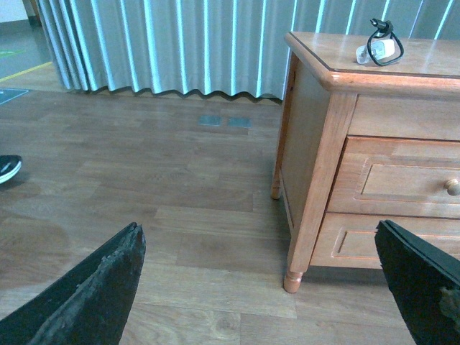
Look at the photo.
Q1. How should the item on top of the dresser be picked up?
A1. Grip it by its solid white body rather than the black loop, and lift it gently so the loop doesn't snag.

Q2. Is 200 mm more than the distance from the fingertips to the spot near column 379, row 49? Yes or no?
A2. no

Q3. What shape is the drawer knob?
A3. The drawer knob is round.

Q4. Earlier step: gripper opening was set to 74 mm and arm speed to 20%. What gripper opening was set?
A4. 74 mm

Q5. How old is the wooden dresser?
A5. I can't tell the dresser's age from a photo.

